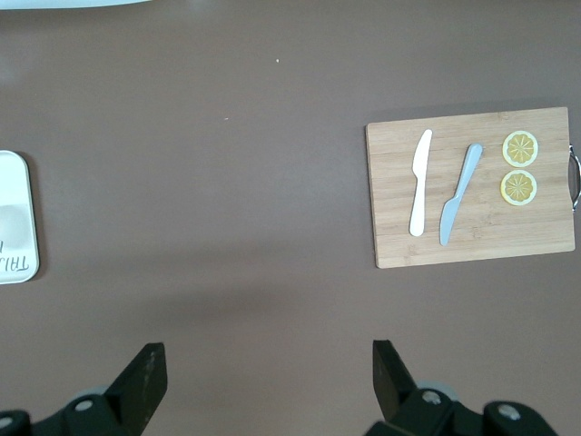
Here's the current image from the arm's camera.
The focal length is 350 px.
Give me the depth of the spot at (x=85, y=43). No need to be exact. Around 23 in.
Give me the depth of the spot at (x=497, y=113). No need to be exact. Around 22 in.
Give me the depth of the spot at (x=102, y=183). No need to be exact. Around 23 in.
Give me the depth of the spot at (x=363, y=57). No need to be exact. Around 23 in.
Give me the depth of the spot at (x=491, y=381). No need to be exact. Around 23 in.
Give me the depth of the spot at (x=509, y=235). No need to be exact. Around 23 in.
